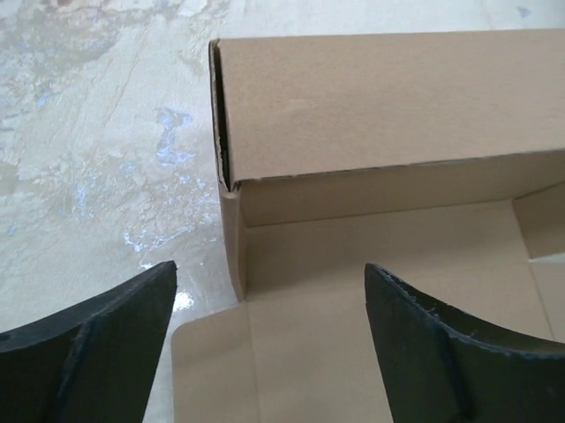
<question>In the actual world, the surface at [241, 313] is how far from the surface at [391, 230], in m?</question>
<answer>About 0.144 m</answer>
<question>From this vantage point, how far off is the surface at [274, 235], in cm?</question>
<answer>About 28.4 cm</answer>
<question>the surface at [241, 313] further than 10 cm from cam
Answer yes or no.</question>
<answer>Yes</answer>
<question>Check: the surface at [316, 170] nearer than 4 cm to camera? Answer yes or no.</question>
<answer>No</answer>
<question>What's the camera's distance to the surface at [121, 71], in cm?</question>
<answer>About 31.3 cm</answer>
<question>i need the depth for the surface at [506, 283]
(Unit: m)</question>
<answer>About 0.295 m</answer>
